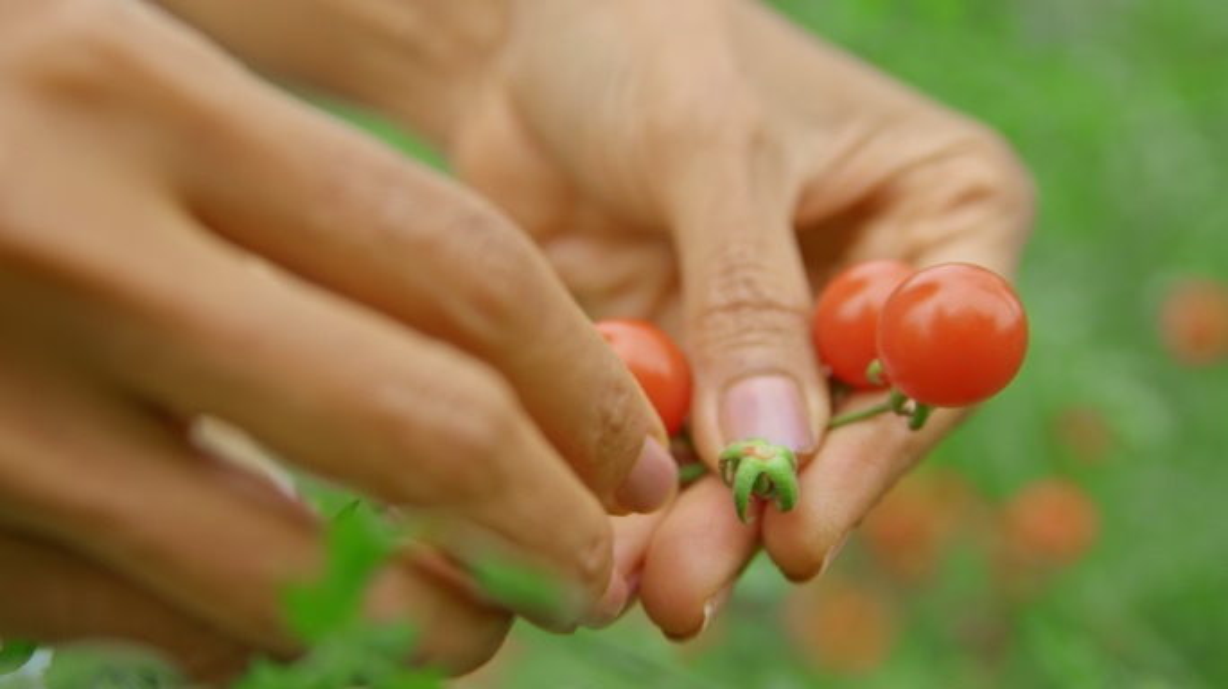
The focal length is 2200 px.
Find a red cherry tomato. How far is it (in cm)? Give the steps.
Location: (952, 336)
Edge pixels: (882, 363), (1022, 307)
Span in the image = √((1022 - 882)² + (363 - 307)²) = 151 px
Actual span ≈ 1.9 cm
Depth = focal length · actual span / span in the image = 2200 · 1.9 / 151 = 27.7 cm
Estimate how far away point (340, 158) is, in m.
0.217
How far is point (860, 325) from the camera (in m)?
0.309
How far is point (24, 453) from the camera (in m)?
0.210
